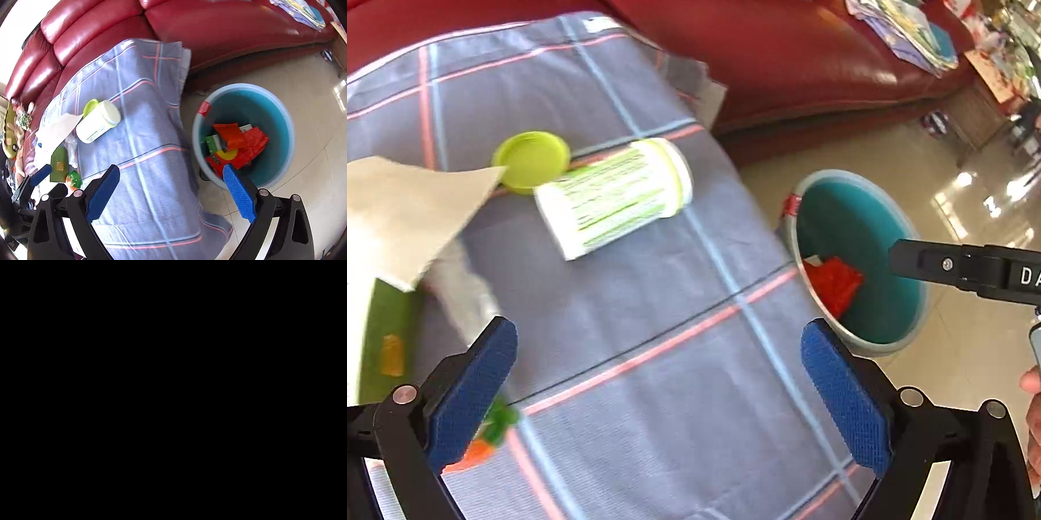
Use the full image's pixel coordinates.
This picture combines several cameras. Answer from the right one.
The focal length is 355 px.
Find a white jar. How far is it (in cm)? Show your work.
Pixel: (615, 197)
Edge pixels: (546, 224), (687, 162)
Size in the image = sqrt((687 - 546)**2 + (224 - 162)**2) = 154 px
True size ~ 9.4 cm
Depth = focal length * true size / size in the image = 355 * 9.4 / 154 = 21.7 cm
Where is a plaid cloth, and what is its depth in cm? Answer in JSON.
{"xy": [644, 370], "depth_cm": 20.2}
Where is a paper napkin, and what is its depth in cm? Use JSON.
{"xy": [380, 203], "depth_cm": 16.6}
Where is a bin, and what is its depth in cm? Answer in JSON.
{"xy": [897, 312], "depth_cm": 37.7}
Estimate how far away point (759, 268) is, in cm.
25.2
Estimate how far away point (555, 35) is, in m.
0.35
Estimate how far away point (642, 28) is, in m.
0.51
